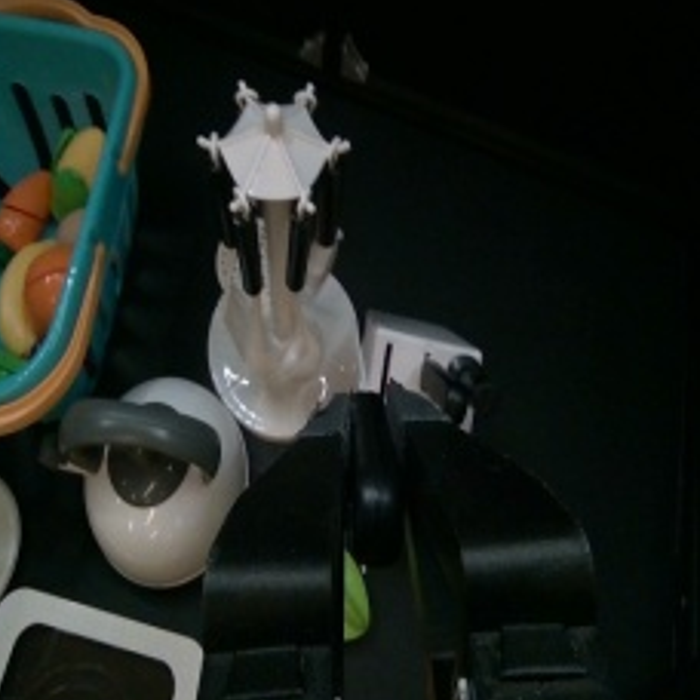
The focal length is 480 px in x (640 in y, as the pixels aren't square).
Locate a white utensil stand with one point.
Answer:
(271,271)

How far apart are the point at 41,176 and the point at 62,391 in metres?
0.222

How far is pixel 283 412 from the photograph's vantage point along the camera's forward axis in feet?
1.427

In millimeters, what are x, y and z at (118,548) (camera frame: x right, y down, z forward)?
(-171, 110, 352)

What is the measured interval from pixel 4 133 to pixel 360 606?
467 millimetres

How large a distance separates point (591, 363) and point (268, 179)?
1.174ft

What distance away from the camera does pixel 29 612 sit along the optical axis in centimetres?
36.1

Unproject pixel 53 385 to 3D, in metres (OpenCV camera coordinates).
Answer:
(-0.207, 0.018, 0.332)

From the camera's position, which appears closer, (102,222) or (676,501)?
(102,222)

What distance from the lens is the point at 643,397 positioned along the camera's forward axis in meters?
0.471

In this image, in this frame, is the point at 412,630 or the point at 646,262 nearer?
the point at 412,630

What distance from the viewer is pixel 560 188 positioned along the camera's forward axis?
0.559m

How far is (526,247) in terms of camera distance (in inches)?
20.71

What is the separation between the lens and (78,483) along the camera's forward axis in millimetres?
407

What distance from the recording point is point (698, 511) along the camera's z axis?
1.400ft

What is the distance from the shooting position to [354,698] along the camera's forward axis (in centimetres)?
36.5

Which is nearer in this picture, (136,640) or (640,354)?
(136,640)

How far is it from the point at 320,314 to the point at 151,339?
162 mm
